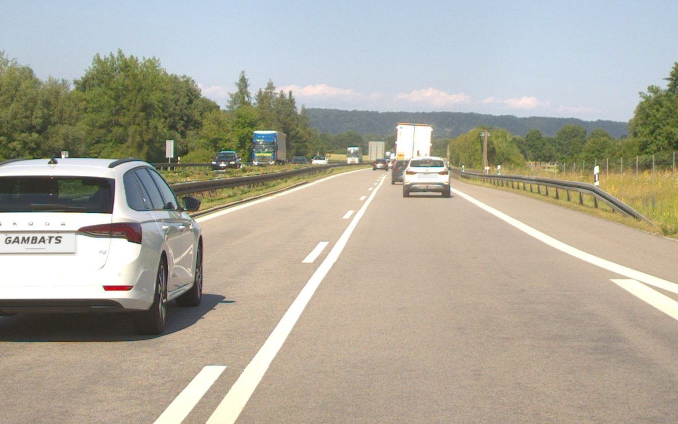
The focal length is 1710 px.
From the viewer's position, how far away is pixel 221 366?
40.2 ft

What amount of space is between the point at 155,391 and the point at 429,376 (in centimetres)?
201

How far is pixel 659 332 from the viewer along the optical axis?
48.7ft

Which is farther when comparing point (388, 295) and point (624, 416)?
point (388, 295)

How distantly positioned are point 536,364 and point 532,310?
435cm

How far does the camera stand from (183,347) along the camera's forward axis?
1355 cm

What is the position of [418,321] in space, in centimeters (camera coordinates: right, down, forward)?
(72, 99, 1563)

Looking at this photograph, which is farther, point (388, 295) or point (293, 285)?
point (293, 285)

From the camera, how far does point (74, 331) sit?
1129cm

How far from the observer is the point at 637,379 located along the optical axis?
459 inches

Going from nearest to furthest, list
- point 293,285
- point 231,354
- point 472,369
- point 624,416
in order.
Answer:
point 624,416
point 472,369
point 231,354
point 293,285

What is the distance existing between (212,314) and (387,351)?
3.40m

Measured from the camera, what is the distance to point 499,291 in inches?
741

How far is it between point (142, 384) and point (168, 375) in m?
0.36

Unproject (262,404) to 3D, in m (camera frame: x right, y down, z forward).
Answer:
(-0.47, 1.16, 10.47)

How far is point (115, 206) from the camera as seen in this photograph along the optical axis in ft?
37.4

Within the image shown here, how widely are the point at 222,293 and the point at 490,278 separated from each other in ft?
12.9

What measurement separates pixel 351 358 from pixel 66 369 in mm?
2188

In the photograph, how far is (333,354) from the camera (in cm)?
1309

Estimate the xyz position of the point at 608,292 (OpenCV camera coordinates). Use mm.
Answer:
(2972, 881, 18891)

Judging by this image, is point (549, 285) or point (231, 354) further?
point (549, 285)

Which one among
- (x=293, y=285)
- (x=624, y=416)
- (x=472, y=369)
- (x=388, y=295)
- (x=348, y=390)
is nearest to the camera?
(x=624, y=416)

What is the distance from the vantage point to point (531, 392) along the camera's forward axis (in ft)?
36.2
